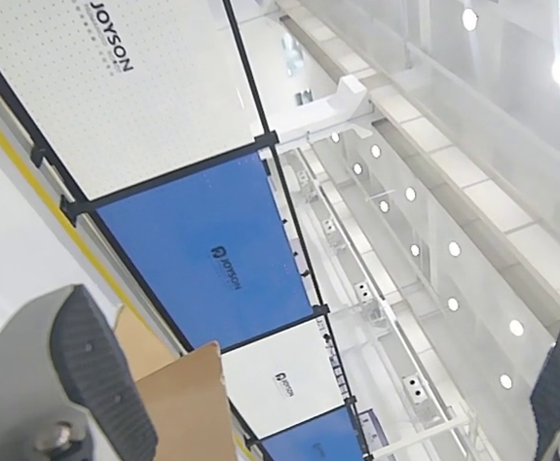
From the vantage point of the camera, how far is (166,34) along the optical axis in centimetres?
223.1

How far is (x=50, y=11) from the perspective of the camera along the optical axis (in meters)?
2.099

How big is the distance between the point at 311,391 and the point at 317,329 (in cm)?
76.1

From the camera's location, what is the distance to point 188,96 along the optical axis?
240.1cm

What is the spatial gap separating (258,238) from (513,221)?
4.636m

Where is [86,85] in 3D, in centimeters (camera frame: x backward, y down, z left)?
(-228.7, -65.5, 87.6)

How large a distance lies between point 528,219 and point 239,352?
15.529 ft

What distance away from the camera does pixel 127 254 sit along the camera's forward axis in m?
2.836

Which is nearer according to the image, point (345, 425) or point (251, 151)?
point (251, 151)

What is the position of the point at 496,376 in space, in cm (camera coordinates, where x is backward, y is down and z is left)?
(-587.2, 196.6, -293.6)

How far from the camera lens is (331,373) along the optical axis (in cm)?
377.5

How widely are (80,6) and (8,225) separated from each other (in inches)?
37.44

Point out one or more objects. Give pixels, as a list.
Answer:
- box (190, 448)

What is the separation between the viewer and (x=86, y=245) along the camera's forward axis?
2.626m

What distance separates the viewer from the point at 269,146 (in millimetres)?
2622

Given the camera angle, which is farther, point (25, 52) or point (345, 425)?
point (345, 425)

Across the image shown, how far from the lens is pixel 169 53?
2.276 m
